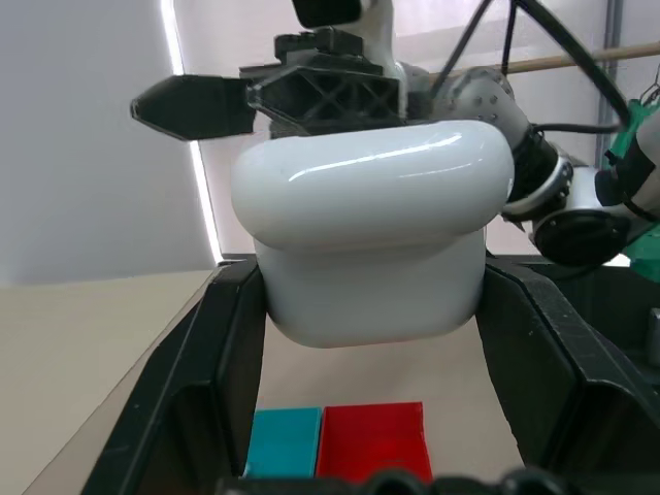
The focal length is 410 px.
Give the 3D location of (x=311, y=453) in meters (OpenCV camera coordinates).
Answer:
(-0.013, 0.145, 0.286)

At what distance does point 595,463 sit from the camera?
0.063 metres

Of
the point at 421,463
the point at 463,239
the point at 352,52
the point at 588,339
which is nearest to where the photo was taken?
the point at 588,339

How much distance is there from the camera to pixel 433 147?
0.073m

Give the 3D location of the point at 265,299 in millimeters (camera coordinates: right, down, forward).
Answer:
(-15, 12, 95)

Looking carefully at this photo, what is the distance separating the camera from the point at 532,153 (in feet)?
0.993

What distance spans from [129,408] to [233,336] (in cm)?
1.9

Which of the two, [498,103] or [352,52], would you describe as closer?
[352,52]

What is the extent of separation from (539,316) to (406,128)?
42 mm

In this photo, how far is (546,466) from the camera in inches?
2.65

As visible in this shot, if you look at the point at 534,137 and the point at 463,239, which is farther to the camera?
the point at 534,137

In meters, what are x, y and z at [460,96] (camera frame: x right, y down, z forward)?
(0.088, -0.103, 0.273)

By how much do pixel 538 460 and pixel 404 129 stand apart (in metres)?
0.064

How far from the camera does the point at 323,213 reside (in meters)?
0.073

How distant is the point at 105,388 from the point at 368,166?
1.533 feet

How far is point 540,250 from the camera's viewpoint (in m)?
0.352

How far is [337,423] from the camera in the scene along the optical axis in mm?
300

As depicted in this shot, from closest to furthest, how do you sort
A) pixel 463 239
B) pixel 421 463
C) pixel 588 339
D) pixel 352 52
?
pixel 588 339 → pixel 463 239 → pixel 352 52 → pixel 421 463

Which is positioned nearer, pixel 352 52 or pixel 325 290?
pixel 325 290

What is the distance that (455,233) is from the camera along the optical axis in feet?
0.258

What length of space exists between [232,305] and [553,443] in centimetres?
5.9

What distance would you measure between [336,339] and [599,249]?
322 mm

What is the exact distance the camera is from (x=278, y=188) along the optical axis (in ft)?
0.238
